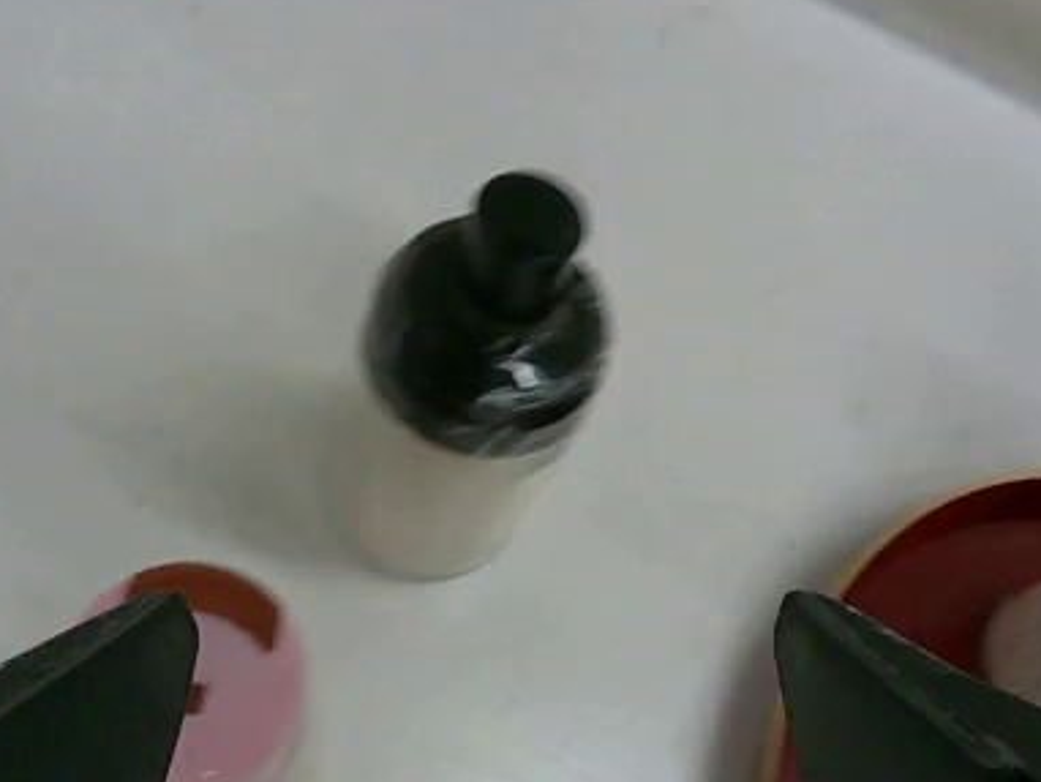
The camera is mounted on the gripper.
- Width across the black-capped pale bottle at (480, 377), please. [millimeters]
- My estimate is 56 mm.
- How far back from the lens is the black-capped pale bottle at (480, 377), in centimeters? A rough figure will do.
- It's 24 cm away.
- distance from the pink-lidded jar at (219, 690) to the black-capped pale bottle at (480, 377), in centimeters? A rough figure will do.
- Around 9 cm, point to point.
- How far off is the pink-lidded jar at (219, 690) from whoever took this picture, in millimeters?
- It's 209 mm away.
